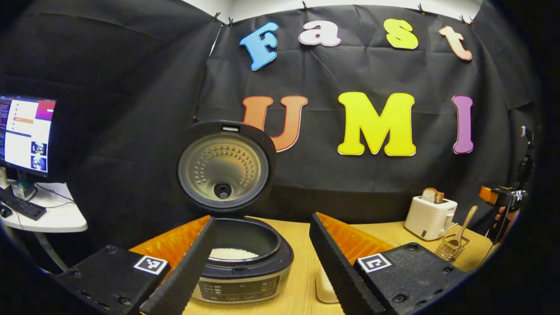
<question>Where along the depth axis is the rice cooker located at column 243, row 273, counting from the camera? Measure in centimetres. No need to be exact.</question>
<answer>About 22 centimetres.</answer>
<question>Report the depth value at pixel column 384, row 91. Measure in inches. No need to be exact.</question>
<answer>Depth: 25 inches.</answer>
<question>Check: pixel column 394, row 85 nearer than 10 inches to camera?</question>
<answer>nope</answer>
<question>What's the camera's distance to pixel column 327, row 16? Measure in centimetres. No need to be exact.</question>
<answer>About 72 centimetres from the camera.</answer>
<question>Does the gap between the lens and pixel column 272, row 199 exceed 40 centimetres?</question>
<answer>yep</answer>
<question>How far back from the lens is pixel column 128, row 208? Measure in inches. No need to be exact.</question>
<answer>Roughly 26 inches.</answer>
